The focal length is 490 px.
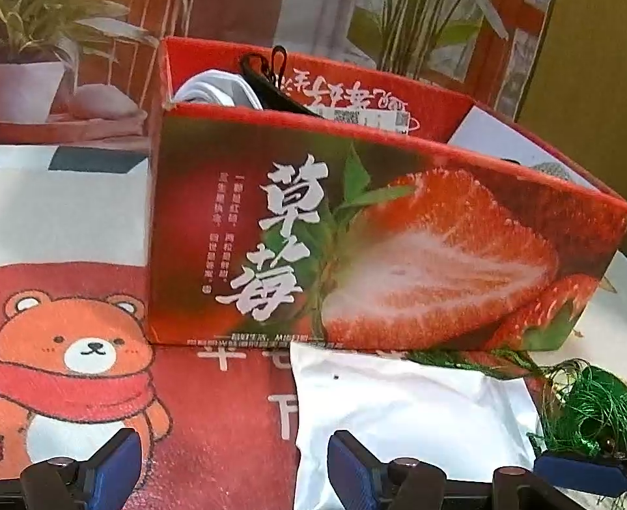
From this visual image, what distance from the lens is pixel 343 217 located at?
22.1 cm

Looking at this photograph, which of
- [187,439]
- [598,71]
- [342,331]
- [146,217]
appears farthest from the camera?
[598,71]

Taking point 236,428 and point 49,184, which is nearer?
point 236,428

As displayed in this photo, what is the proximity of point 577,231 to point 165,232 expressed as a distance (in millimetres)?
234

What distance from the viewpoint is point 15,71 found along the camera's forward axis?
1.599 ft

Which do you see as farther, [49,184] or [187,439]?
[49,184]

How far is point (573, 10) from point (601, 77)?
107mm

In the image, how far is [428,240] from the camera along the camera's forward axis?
0.240 m

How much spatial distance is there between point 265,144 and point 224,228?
0.137ft

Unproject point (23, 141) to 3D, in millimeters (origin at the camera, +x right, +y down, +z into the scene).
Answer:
(-365, -159, 538)

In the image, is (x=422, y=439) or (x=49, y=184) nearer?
(x=422, y=439)

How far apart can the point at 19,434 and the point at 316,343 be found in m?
0.158

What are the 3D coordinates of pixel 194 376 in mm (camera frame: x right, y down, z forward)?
(-58, 59, 227)

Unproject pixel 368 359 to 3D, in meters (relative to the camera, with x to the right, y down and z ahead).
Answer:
(0.031, 0.056, 0.261)

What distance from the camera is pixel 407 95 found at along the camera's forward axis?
427mm

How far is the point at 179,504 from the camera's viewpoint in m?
0.167

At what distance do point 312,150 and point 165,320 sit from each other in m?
0.108

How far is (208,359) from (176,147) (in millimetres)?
111

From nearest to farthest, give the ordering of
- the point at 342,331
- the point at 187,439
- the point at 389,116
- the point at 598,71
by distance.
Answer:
the point at 187,439, the point at 342,331, the point at 389,116, the point at 598,71

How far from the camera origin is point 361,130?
0.202m

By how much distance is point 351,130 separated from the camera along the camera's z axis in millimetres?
200

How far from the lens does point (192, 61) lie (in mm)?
360

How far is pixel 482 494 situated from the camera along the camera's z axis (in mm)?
86
